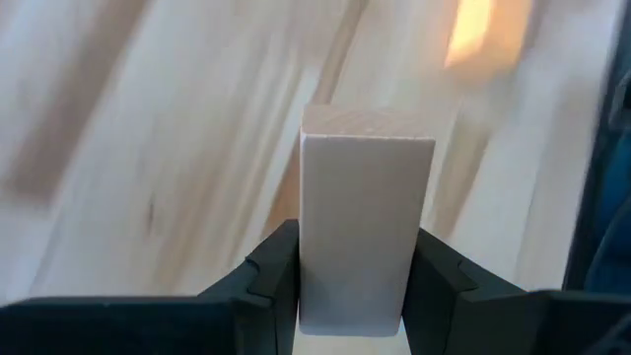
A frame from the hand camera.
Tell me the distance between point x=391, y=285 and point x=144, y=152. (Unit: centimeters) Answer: About 12.7 centimeters, straight-line.
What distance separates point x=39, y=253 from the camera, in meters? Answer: Estimated at 0.136 meters.
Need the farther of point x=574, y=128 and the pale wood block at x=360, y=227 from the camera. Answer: Point x=574, y=128 is farther.
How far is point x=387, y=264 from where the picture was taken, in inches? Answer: Looks like 3.3 inches.
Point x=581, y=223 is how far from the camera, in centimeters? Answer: I'd estimate 25.5 centimeters.
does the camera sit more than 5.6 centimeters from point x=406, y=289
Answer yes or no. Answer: yes
